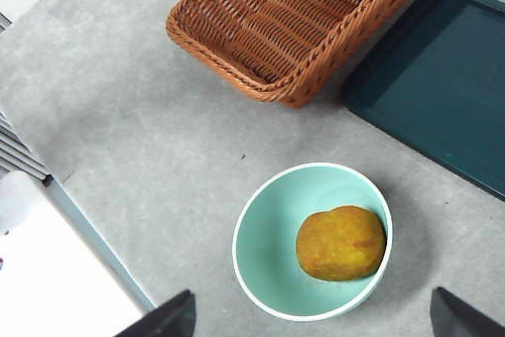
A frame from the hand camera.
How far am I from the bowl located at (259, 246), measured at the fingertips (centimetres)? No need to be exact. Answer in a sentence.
The bowl located at (259, 246) is located 24 centimetres from the end effector's fingertips.
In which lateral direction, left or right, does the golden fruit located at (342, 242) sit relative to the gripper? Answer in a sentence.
To center on the golden fruit located at (342, 242), the arm must translate right.
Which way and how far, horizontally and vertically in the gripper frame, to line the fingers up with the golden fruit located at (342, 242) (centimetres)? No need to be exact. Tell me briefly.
Shift 2 centimetres to the right and 8 centimetres down.
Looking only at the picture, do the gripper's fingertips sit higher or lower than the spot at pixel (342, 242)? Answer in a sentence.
In the picture, the gripper's fingertips appear lower than the spot at pixel (342, 242).
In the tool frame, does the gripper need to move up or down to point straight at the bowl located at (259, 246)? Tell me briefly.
Shift down.
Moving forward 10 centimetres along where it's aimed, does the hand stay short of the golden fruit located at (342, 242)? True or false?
true
